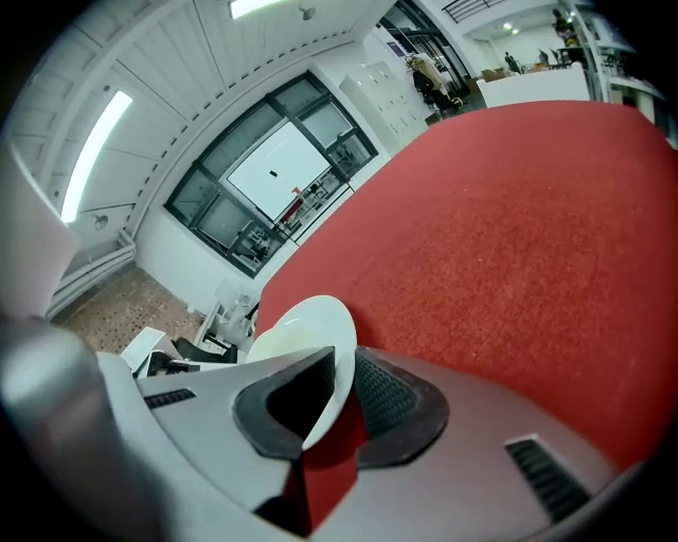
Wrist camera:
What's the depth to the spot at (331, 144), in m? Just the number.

2.01

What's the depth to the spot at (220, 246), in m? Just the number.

2.03

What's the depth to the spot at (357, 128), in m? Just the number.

1.99

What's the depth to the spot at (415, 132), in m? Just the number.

1.72

